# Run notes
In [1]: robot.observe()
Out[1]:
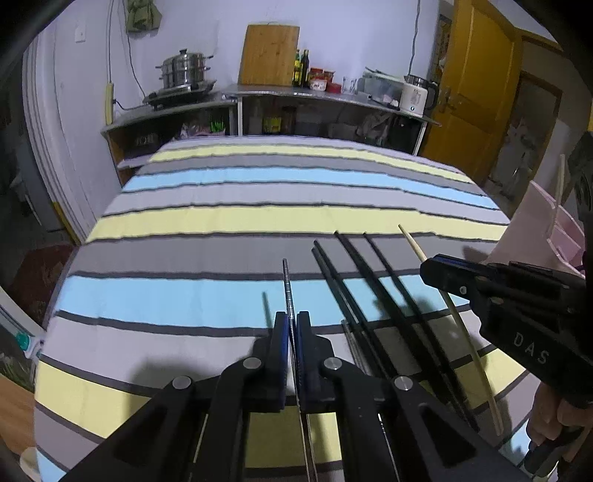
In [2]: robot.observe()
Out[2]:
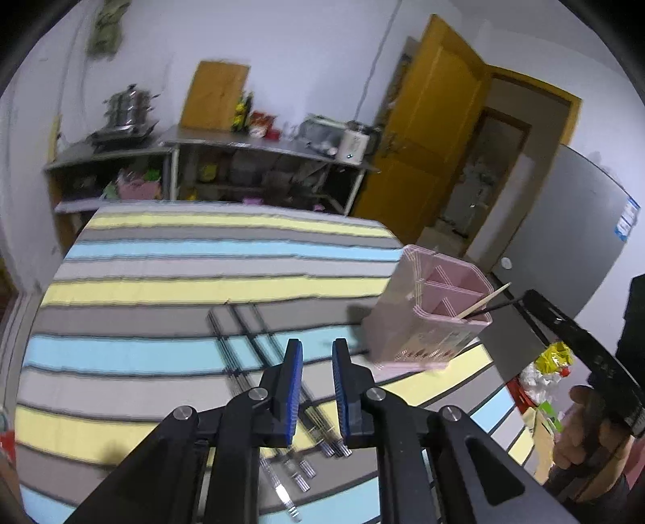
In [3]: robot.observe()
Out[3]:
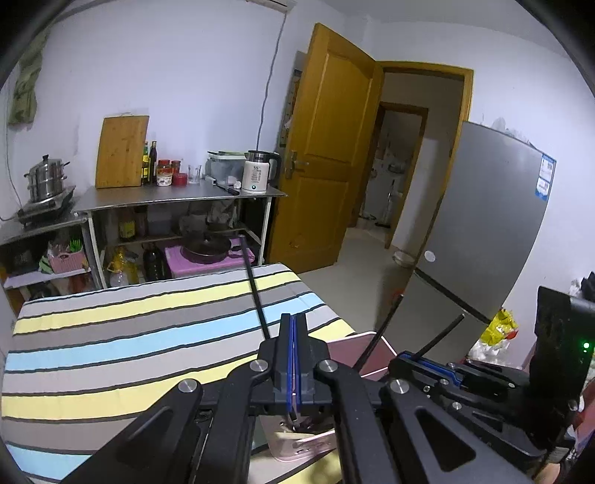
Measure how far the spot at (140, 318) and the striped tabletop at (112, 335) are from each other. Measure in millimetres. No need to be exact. 73mm.
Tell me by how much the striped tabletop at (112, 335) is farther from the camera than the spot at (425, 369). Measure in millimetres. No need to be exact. 169mm.
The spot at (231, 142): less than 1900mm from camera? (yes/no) Yes.
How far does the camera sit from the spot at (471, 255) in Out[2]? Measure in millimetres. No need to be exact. 2712mm.
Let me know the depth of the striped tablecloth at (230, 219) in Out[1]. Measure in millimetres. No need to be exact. 239mm.
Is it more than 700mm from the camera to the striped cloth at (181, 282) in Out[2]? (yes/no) No.
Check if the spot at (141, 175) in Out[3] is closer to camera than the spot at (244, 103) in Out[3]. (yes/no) Yes.
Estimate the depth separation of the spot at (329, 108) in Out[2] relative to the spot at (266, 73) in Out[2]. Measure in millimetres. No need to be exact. 310mm.
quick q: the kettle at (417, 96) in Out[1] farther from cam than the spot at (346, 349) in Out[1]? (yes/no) Yes.
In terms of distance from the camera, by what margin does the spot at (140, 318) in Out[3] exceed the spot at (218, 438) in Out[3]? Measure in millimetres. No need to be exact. 316mm.
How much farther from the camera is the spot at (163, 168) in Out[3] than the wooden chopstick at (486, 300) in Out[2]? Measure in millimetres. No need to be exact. 898mm.
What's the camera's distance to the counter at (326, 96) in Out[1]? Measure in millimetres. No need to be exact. 886mm.
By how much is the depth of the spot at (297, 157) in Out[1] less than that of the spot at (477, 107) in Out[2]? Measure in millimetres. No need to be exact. 919mm.
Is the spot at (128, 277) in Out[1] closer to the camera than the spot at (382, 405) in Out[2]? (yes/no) No.
